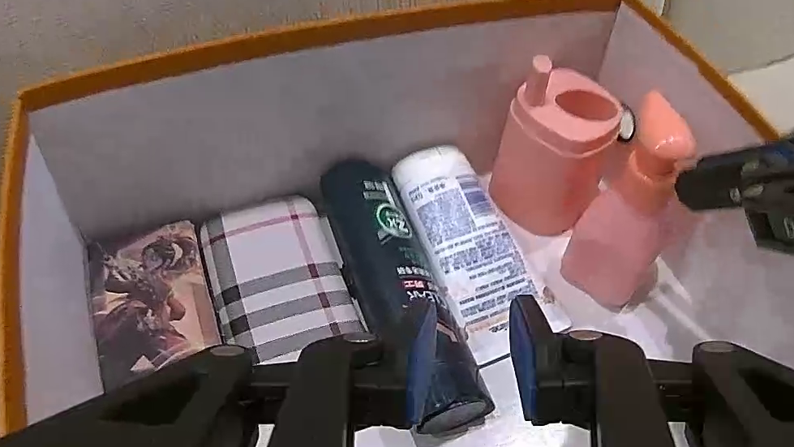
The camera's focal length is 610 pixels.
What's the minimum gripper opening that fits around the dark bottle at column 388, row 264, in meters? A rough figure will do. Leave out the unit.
0.04
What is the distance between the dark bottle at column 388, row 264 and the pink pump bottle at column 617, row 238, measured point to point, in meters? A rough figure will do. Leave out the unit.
0.11
